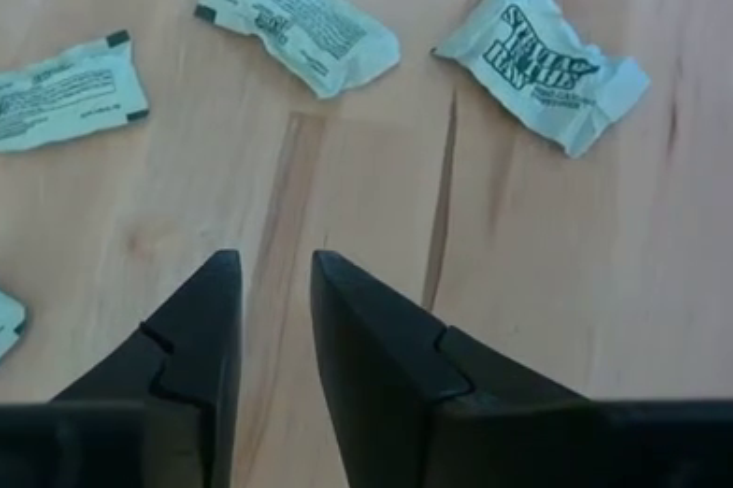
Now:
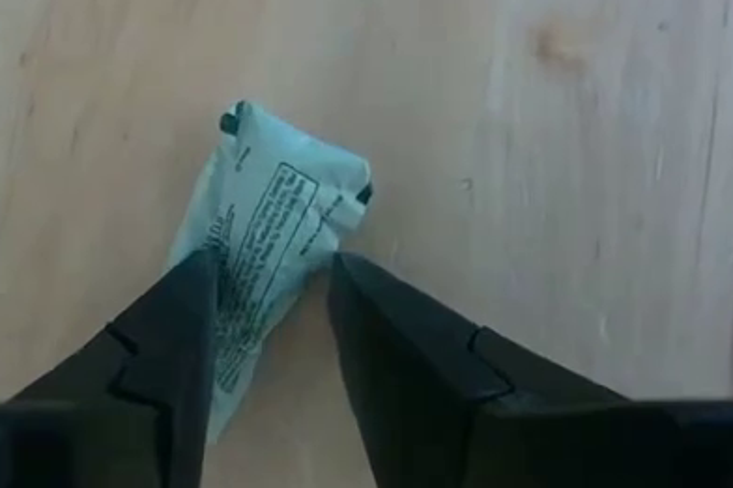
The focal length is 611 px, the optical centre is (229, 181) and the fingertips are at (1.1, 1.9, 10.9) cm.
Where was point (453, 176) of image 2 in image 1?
[67, 324]
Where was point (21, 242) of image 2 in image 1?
out of view
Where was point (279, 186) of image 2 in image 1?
out of view
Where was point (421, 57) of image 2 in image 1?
[60, 242]
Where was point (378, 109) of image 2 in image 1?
[31, 274]
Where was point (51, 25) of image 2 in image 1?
out of view
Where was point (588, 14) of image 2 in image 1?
[161, 223]
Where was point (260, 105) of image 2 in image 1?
out of view
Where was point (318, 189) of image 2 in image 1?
out of view
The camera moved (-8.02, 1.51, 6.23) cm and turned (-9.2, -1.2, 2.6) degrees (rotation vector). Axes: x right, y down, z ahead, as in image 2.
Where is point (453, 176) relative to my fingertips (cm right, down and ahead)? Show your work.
In image 1: (67, 324)
Lens distortion: small
Corrected for the turn = (67, 324) rotated by (9.2, 1.2, -2.6) degrees = (89, 230)
Shift in x = 89 - 453 = -364 px
Pixels from centre = 89 - 229 = -140 px
Depth = (focal length * move right - pixels from centre * move ahead) / shift = (611 * (-8.02) - (-140) * 6.23) / (-364) = (-4900.22 - (-872.2)) / (-364) = -4028.02 / (-364) = 11.1 cm
Right of the camera = (x - centre x) * depth / focal length = (453 - 229) * 11.1 / 611 = 4.1 cm
Down from the camera = (y - centre y) * depth / focal length = (176 - 181) * 11.1 / 611 = -0.1 cm
From the fingertips = (right, down, depth) - fingertips = (4.1, -0.1, 11.1) - (1.1, 1.9, 10.9) = (3.0, -2.0, 0.2) cm
Between the fingers? maybe
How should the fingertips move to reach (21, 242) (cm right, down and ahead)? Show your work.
In image 1: out of view, so can't triangulate
Estimated depth ~ 12.1 cm
Right of the camera = (x - centre x) * depth / focal length = (21 - 229) * 12.1 / 611 = -4.1 cm
Down from the camera = (y - centre y) * depth / focal length = (242 - 181) * 12.1 / 611 = 1.2 cm
From the fingertips = (right, down, depth) - fingertips = (-4.1, 1.2, 12.1) - (1.1, 1.9, 10.9) = (-5.2, -0.7, 1.2) cm
Between the fingers? no
